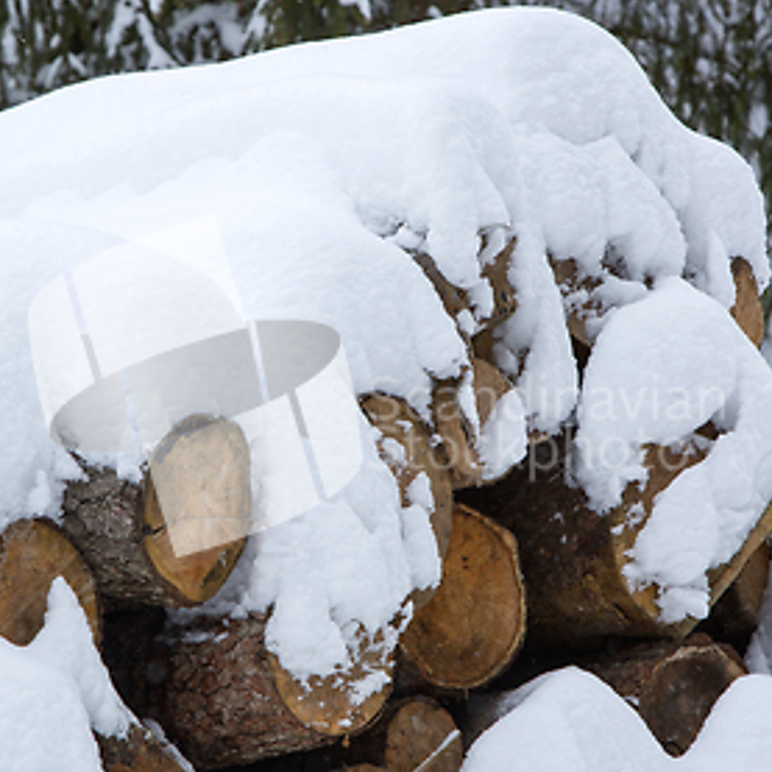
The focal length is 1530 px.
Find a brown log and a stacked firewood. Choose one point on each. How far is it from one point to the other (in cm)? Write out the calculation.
Brown log: pixel (595, 550), depth ≈ 246.9 cm
Stacked firewood: pixel (227, 664), depth ≈ 206.8 cm
Offset across the image ≈ 57.0 cm
Depth offset = 246.9 - 206.8 = 40.1 cm
Straight-line distance = √(offset across the image² + depth offset²) = √(57.0² + 40.1²) = 69.7 cm
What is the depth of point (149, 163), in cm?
254.1
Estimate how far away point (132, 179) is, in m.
2.521
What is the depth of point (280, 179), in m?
2.429
